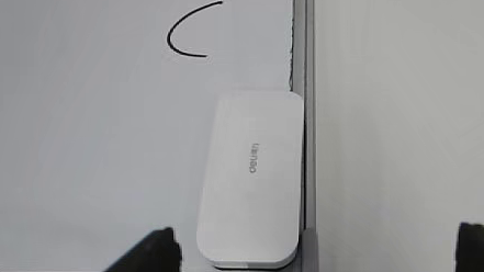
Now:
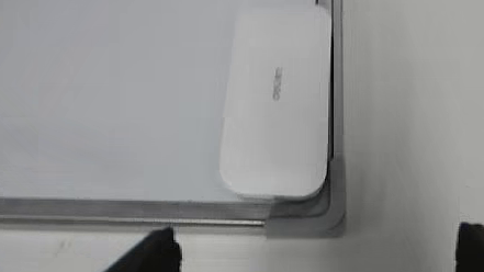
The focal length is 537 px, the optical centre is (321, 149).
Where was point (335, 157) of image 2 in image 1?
[307, 228]
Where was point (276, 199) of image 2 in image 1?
[249, 267]
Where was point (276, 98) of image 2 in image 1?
[252, 171]
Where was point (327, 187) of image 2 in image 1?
[300, 257]
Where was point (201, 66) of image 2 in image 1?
[182, 147]
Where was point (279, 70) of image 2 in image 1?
[255, 145]
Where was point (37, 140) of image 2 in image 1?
[19, 218]
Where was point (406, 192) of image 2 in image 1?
[378, 263]
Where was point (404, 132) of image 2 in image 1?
[375, 206]
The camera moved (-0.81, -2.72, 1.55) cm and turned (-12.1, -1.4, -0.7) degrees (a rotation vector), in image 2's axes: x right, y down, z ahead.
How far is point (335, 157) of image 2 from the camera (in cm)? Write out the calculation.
Match in image 1: (307, 228)
Lens distortion: small
With the camera's turn undone = (307, 228) rotated by (12.1, 1.4, 0.7) degrees = (320, 114)
Shift in y = 114 - 157 = -43 px
Pixels from centre = 114 - 149 = -35 px
Depth = (focal length * move down - pixels from centre * move ahead) / shift = (537 * (-2.72) - (-35) * 1.55) / (-43) = (-1460.64 - (-54.25)) / (-43) = -1406.39 / (-43) = 32.7 cm
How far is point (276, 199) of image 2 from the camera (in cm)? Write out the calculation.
Match in image 1: (249, 267)
Lens distortion: small
With the camera's turn undone = (249, 267) rotated by (12.1, 1.4, 0.7) degrees = (263, 151)
Shift in y = 151 - 199 = -48 px
Pixels from centre = 151 - 149 = 2 px
Depth = (focal length * move down - pixels from centre * move ahead) / shift = (537 * (-2.72) - 2 * 1.55) / (-48) = (-1460.64 - 3.1) / (-48) = -1463.74 / (-48) = 30.5 cm
